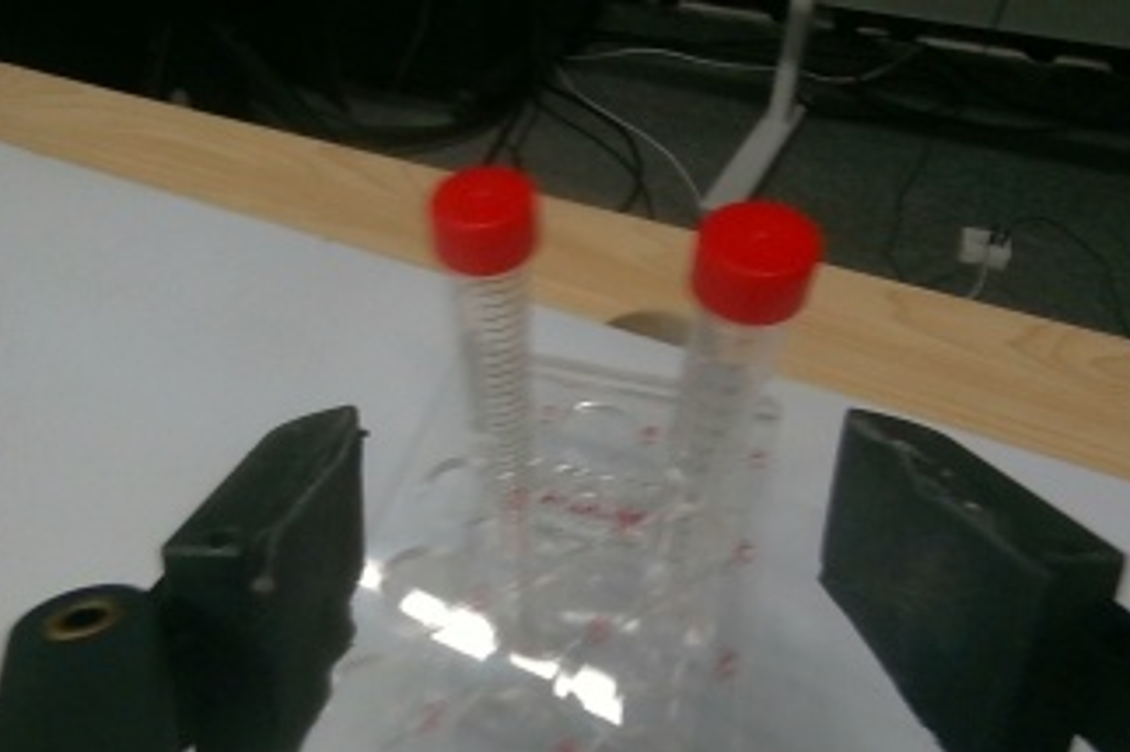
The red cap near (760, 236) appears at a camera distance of 12.7 cm.
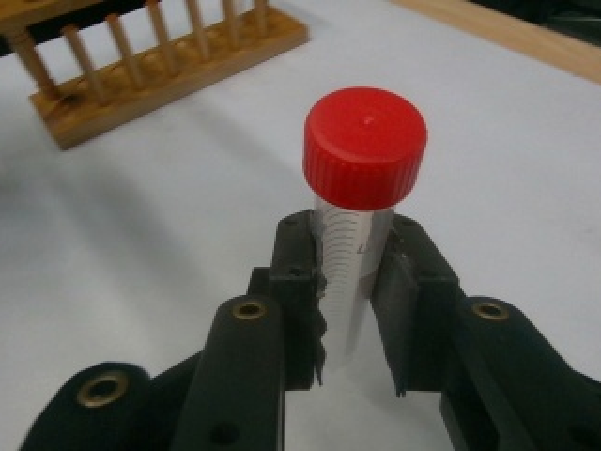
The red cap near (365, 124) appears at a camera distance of 5.6 cm.
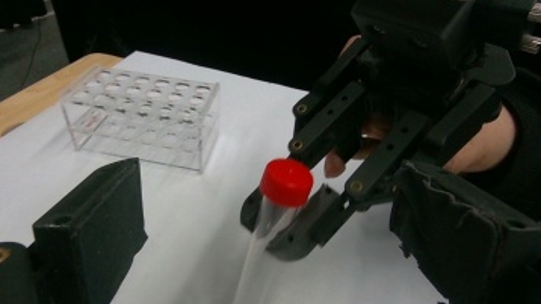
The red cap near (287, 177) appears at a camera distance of 13.5 cm.
